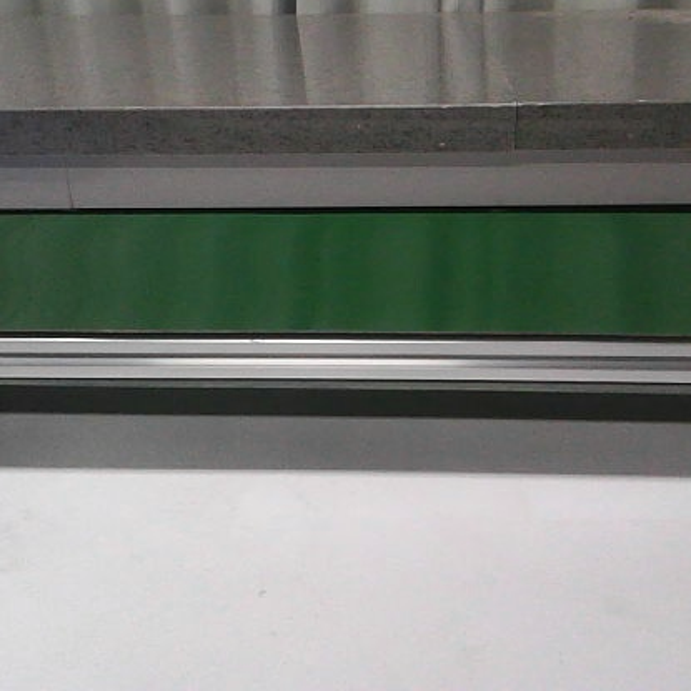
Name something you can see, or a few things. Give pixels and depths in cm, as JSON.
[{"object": "green conveyor belt", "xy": [591, 275], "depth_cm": 40.5}]
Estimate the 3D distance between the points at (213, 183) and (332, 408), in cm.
32.8
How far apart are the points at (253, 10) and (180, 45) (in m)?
0.126
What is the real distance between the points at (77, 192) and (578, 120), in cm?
42.3
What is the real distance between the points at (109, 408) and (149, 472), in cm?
6.4
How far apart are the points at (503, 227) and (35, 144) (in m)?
0.417
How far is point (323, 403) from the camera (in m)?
0.433
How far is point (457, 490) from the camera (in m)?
0.366
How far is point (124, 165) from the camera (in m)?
0.690
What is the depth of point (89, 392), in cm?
44.4
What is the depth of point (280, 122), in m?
0.653
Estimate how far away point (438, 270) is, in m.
0.416
